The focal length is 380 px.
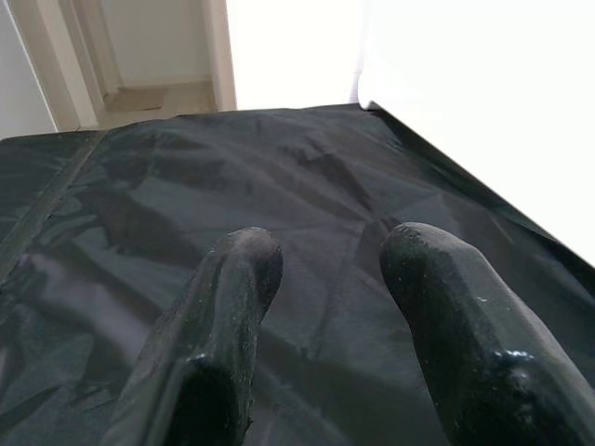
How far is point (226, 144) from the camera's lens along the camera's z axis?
419 mm

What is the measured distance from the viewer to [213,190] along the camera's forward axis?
0.336 meters

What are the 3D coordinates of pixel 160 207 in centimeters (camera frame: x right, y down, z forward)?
(-11.4, -1.3, 31.2)

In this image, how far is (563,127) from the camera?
24.8 cm

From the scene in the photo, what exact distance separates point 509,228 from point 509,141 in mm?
68

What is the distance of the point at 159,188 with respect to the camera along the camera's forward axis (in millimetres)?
339

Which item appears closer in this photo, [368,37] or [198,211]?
[198,211]

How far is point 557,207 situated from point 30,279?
1.154ft

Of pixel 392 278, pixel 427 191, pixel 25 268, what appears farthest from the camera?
pixel 427 191

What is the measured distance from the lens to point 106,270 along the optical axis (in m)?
0.248

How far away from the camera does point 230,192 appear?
33.2 centimetres

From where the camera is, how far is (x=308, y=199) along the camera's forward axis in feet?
1.073

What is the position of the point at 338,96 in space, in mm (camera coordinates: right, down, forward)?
(61, -197, 587)

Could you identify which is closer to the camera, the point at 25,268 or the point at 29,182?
the point at 25,268

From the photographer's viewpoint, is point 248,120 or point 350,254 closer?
point 350,254

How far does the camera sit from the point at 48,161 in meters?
0.399

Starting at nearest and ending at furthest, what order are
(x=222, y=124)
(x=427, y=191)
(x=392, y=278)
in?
(x=392, y=278), (x=427, y=191), (x=222, y=124)

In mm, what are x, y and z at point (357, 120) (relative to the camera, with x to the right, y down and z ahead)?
(77, -137, 502)

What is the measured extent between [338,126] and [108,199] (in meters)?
0.281

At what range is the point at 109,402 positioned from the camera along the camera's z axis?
0.176 meters

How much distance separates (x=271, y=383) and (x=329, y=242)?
0.387ft

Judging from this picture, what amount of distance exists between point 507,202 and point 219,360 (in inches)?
12.59

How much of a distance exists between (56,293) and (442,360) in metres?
0.239
